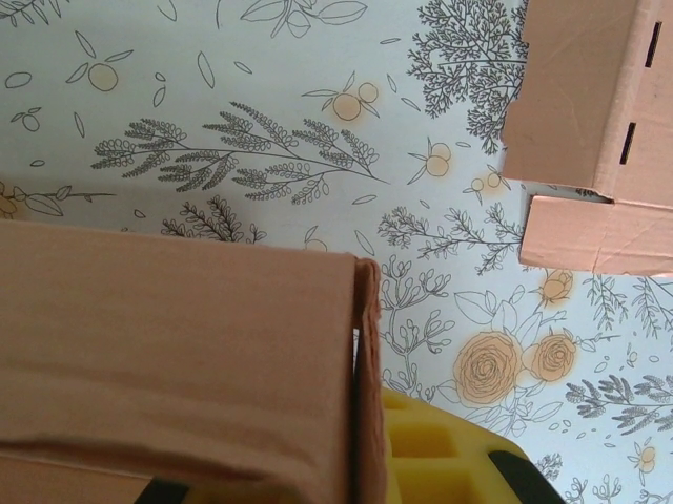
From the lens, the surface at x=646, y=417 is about 9.5 inches away.
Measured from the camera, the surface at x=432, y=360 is 7.7 inches away.
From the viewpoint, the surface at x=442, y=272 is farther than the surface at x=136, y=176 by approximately 1.6 inches.
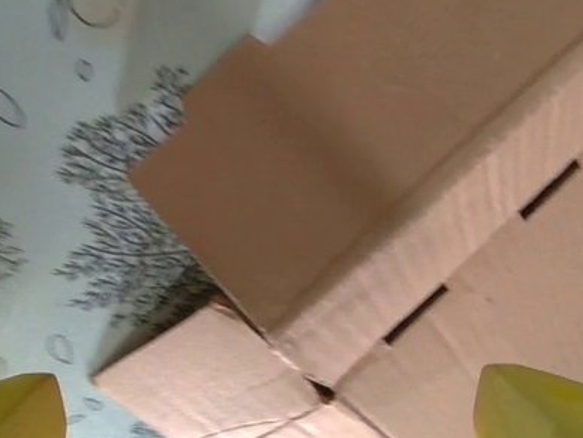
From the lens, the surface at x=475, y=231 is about 5.3 inches away.
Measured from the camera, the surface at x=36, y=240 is 4.0 inches away.
